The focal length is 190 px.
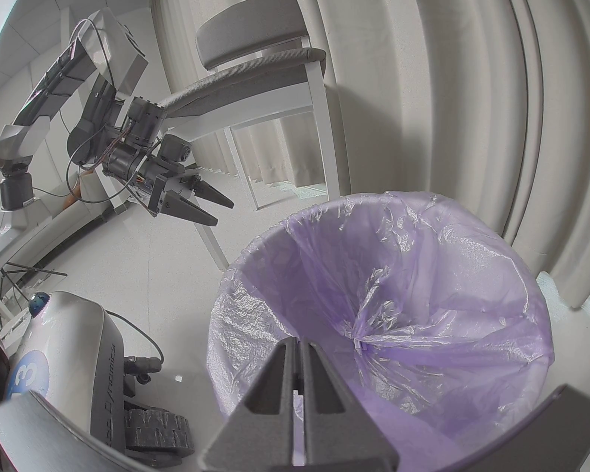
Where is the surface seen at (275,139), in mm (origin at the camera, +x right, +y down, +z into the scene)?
(-97, -475, 898)

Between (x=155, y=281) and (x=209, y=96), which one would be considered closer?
(x=209, y=96)

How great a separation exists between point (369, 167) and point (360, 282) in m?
0.419

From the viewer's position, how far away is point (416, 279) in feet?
0.552

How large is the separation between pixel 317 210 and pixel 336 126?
457 millimetres

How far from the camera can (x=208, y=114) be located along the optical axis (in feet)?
0.988

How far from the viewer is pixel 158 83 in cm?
193.9

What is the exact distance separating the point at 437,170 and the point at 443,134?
0.257ft

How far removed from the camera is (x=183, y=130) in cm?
31.9

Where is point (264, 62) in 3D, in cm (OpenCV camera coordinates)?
(-4.7, -27.3, 24.1)

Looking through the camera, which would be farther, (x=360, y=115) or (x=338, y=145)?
(x=338, y=145)

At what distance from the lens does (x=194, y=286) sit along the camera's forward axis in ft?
1.673

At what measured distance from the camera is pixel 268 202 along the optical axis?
2.874 ft

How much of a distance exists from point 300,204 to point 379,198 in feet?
1.997

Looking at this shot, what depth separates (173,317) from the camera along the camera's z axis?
16.54 inches

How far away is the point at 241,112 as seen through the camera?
0.303 m

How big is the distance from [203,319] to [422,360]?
43.3 centimetres

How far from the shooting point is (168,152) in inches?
8.77

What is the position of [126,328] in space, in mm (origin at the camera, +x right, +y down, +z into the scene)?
(-479, 258, 404)

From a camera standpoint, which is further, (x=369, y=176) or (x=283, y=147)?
(x=283, y=147)

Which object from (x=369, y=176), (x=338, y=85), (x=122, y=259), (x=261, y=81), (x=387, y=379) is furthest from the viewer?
(x=122, y=259)

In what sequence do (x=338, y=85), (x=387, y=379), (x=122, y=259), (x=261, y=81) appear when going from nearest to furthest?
(x=387, y=379) < (x=261, y=81) < (x=338, y=85) < (x=122, y=259)
